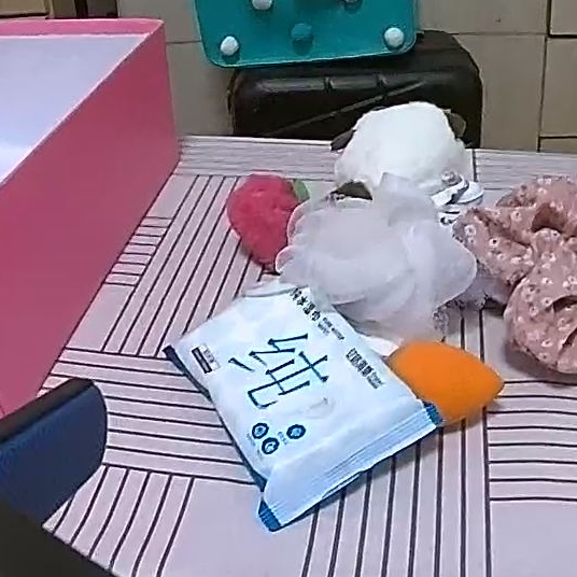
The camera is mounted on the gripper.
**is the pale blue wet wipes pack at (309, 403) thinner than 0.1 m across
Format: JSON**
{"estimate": true}

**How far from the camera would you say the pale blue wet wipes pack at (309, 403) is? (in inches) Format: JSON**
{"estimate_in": 13.2}

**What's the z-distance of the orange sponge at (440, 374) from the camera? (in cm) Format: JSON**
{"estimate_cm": 34.4}

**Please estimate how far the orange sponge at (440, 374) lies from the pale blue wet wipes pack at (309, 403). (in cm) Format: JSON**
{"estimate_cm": 5.8}

